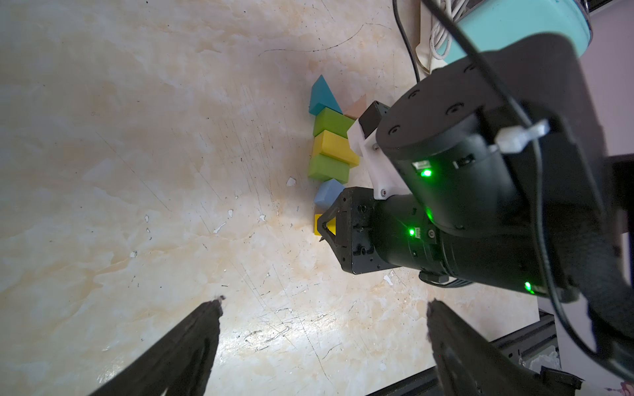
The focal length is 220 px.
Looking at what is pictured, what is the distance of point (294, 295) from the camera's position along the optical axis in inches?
10.47

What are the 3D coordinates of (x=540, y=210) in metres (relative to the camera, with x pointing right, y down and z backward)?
(0.087, 0.008, -0.087)

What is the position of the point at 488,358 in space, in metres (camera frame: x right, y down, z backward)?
(0.048, 0.045, -0.063)

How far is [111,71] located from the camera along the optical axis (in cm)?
21.0

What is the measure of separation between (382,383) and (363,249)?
25.1 centimetres

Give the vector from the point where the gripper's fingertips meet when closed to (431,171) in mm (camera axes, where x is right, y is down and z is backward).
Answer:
(49, -58, -2)

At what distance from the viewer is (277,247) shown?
0.264m

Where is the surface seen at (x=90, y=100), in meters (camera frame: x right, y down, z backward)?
(-0.207, -0.076, -0.200)

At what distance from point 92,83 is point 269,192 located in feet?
0.617

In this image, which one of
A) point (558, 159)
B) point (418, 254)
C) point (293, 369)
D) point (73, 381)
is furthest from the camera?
point (293, 369)

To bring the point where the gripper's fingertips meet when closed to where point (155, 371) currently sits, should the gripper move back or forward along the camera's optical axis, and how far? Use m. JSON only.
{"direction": "back", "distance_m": 0.030}

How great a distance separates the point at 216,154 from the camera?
245 mm

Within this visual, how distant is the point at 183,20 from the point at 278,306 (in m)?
0.320

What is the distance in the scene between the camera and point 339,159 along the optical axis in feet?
0.959

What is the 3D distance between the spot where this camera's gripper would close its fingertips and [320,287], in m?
0.199

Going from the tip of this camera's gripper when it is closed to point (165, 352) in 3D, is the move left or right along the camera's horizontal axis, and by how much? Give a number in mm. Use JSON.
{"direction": "left", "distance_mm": 48}

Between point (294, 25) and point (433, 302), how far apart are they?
356 mm

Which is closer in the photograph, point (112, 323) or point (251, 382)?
point (112, 323)

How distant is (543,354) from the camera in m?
0.506

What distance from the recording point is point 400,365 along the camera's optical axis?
32.6 centimetres

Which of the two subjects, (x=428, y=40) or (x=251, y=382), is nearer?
(x=251, y=382)

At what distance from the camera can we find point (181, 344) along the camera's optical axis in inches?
3.00

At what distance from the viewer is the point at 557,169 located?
0.077m

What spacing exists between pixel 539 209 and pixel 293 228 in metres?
0.227

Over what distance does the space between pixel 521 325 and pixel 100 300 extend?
0.739 metres

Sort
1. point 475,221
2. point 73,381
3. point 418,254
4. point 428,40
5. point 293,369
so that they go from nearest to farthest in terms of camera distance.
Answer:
point 475,221 → point 418,254 → point 73,381 → point 293,369 → point 428,40
